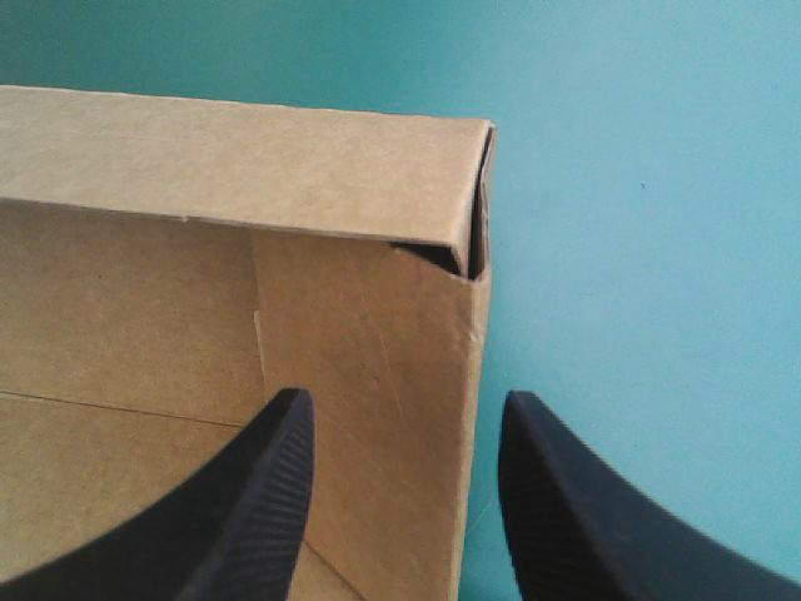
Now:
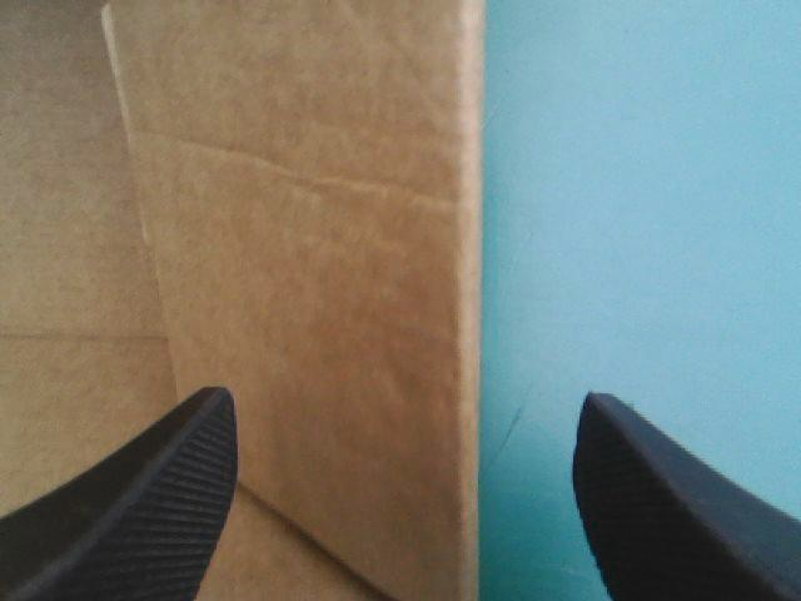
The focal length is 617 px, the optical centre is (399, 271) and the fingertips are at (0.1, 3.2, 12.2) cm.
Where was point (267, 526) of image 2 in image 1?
[330, 582]
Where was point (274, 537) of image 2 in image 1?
[335, 591]
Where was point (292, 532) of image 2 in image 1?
[345, 588]
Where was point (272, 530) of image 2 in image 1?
[333, 585]
